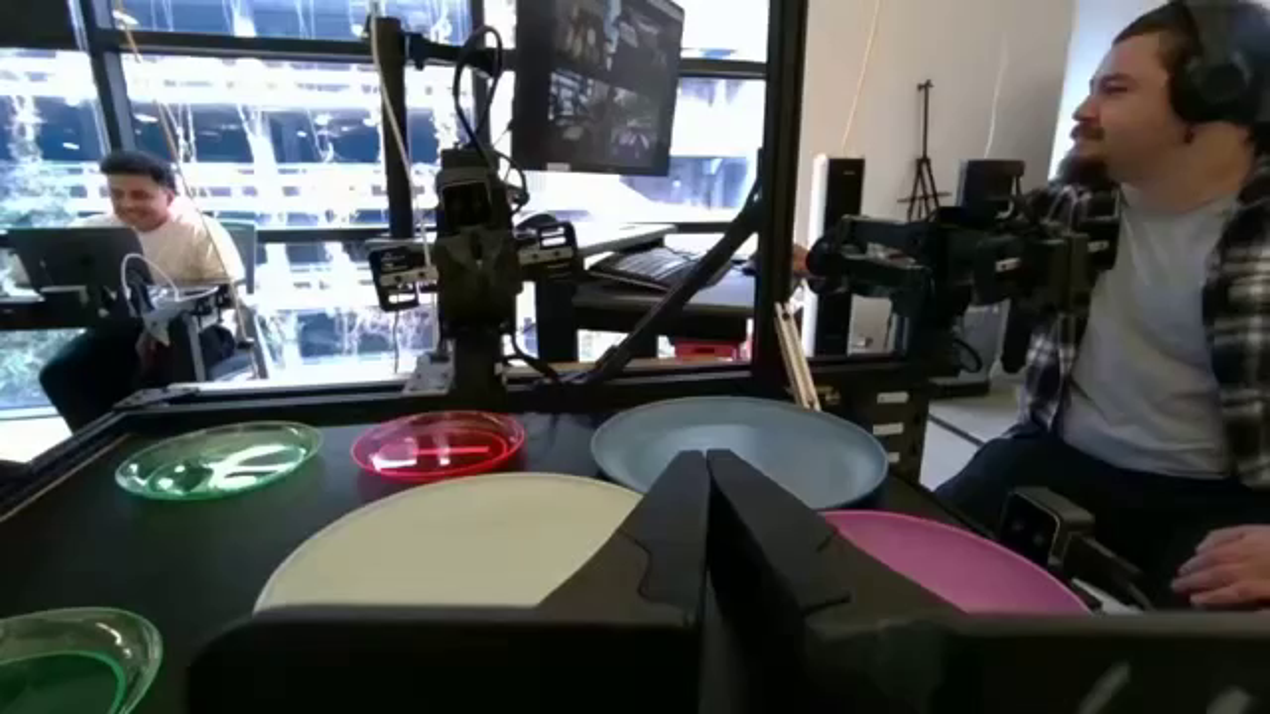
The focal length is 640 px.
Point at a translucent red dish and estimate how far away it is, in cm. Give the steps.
Pixel: (439, 445)
Edges: (354, 457), (525, 433)
Size in pixels = √((525 − 354)² + (457 − 433)²) = 173 px
Real size ≈ 15.5 cm
Distance from the camera = focal length × real size ÷ size in pixels = 640 × 15.5 ÷ 173 = 57.3 cm
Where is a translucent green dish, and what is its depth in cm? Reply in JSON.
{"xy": [82, 655], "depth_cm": 34.2}
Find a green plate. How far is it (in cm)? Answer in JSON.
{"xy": [219, 463], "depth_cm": 57.4}
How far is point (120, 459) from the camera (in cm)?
58.5
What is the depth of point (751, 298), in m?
1.05
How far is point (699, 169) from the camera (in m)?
3.37
